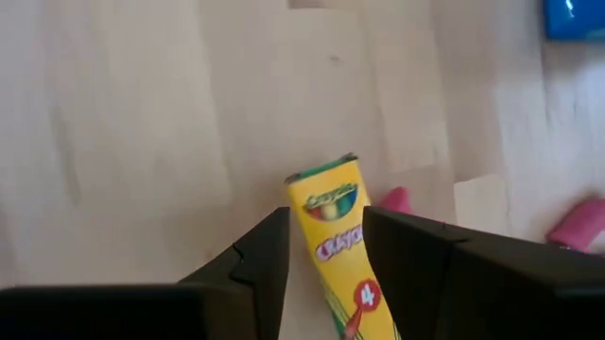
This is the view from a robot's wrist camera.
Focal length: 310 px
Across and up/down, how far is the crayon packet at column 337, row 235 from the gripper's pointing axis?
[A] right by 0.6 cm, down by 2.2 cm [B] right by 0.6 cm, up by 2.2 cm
A
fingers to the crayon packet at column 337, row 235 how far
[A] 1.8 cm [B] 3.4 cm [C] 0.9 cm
B
